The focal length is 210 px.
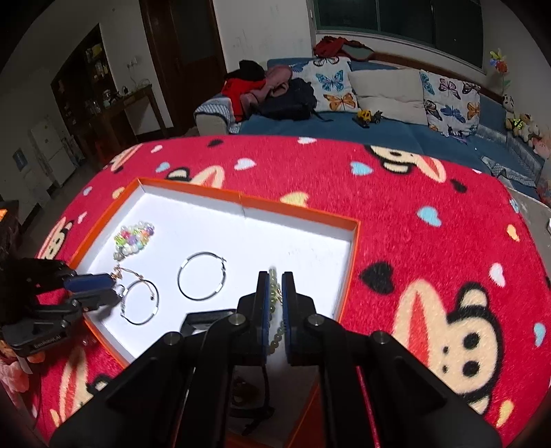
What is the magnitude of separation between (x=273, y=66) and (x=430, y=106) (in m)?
1.19

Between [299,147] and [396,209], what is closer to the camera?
[396,209]

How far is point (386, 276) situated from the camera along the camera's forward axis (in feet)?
0.53

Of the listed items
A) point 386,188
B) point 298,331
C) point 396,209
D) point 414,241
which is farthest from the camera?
point 386,188

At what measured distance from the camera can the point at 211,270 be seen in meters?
0.18

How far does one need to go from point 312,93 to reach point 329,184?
1211 mm

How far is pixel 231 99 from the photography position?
1.10 meters

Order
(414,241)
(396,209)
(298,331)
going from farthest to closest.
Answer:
(396,209)
(414,241)
(298,331)

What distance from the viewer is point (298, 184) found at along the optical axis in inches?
9.81

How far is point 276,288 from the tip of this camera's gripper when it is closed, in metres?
0.04

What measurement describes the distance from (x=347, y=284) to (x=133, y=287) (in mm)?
203

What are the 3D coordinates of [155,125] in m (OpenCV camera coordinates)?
(-1.530, -1.260, 2.144)

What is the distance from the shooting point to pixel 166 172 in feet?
1.05

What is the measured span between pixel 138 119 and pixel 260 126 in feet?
6.99

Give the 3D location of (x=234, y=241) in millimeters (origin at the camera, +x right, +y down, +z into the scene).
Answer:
(-41, 16, 203)

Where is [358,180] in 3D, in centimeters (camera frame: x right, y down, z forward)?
(10.1, -5.5, 24.4)

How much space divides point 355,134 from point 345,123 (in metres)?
0.15

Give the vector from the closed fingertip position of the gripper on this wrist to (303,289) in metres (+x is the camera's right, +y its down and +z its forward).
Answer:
(0.021, 0.016, 0.035)

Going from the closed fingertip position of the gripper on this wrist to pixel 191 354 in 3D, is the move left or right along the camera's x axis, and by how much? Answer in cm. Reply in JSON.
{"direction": "left", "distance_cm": 3.1}

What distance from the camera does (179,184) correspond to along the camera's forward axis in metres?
0.23

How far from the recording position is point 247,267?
0.599ft

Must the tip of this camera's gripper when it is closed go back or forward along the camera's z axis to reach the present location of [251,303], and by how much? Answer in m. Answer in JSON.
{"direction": "back", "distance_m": 0.042}

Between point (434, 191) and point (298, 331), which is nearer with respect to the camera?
point (298, 331)

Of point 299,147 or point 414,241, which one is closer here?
point 414,241

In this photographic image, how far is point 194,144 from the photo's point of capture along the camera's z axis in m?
0.37

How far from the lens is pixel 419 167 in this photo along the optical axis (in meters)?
0.25

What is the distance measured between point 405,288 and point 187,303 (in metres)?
0.19
